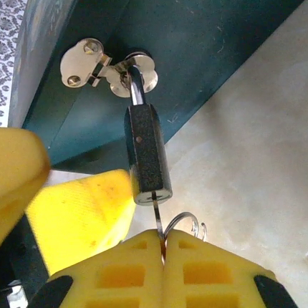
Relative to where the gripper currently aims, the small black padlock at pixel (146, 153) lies 5 mm left and 32 mm up.
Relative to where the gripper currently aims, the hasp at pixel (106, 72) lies 20 mm left and 50 mm up.
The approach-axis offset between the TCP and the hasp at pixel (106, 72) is 32 mm.
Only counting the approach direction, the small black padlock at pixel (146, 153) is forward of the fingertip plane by 6 mm.
